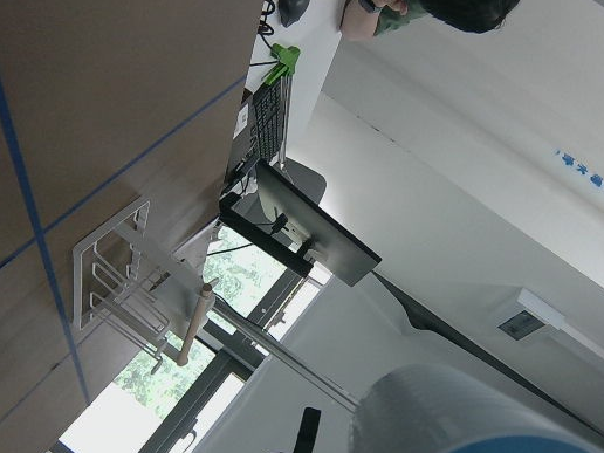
Which is more close to camera, the point at 512,322 or the point at 330,263?
the point at 330,263
From the point at 26,164, how far is the point at 330,263, in centimetres?
about 92 centimetres
Which is the far one, the point at 275,104 or the point at 26,164?
the point at 275,104
How far away does the point at 513,224 sit from the point where this was shot, in centimetres?
about 236 centimetres
Depth reading at the point at 206,139, in centimetres?
about 88 centimetres
what is distance of the point at 283,2 to the camera
(in centimetres)
about 104 centimetres
